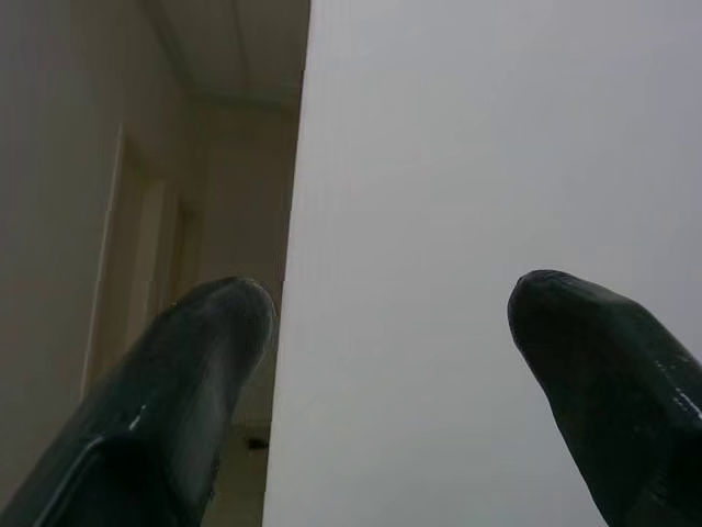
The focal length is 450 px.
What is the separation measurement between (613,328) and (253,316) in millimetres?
66

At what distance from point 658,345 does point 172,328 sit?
0.07 metres

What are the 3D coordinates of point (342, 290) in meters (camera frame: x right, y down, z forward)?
(-0.016, 0.034, 0.482)

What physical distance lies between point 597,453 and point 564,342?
0.02 metres

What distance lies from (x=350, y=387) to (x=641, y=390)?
425mm

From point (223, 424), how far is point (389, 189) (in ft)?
1.48

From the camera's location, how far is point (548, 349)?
0.09 m

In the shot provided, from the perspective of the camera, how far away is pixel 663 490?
0.06 metres

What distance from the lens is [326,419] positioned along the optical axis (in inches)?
18.17

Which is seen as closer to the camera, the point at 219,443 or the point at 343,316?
the point at 219,443

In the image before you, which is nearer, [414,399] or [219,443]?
[219,443]

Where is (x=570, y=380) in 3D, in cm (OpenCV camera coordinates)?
(3.9, 2.2, 7.9)

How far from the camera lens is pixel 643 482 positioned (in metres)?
0.06

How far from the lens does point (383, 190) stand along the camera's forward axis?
1.667ft

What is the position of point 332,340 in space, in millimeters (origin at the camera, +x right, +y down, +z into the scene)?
(-26, 87, 471)

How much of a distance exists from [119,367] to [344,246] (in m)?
0.43

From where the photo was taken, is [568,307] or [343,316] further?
[343,316]

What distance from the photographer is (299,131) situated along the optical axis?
51.1 centimetres

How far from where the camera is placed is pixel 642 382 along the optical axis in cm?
6.2

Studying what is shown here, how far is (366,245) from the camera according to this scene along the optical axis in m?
0.49

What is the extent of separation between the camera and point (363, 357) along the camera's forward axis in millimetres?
473
